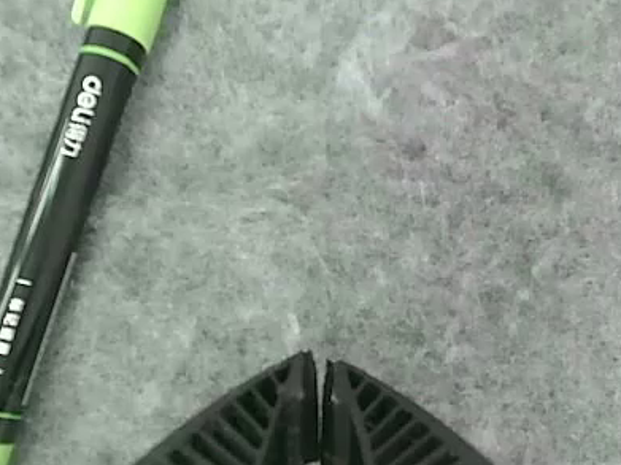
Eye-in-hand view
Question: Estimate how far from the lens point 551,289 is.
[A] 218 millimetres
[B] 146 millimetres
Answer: [B] 146 millimetres

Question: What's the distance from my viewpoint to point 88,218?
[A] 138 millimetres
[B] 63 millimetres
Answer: [A] 138 millimetres

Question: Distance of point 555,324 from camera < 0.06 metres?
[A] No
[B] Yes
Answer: [A] No

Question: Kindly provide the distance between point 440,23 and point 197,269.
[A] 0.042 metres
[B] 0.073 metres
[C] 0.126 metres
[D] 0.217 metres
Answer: [B] 0.073 metres

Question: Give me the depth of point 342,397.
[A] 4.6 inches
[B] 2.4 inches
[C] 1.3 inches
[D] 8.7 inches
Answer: [A] 4.6 inches

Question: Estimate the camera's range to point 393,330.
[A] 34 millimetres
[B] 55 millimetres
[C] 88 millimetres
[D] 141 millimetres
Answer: [D] 141 millimetres

